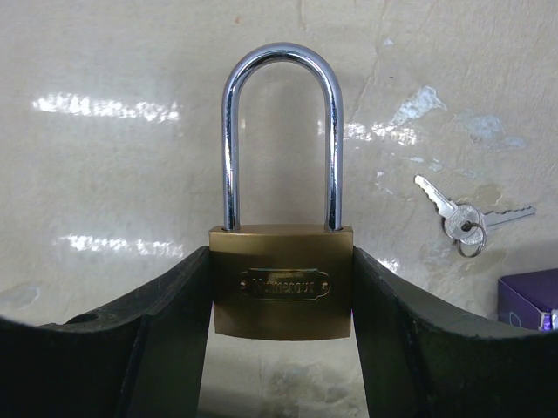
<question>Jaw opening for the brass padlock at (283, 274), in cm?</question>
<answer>5 centimeters</answer>
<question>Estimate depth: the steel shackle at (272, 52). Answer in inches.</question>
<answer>5 inches</answer>
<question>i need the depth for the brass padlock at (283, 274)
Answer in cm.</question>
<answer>13 centimeters</answer>
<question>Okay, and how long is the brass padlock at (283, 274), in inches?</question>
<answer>4 inches</answer>
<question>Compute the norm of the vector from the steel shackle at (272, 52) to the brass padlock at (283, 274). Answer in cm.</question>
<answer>8 centimeters</answer>
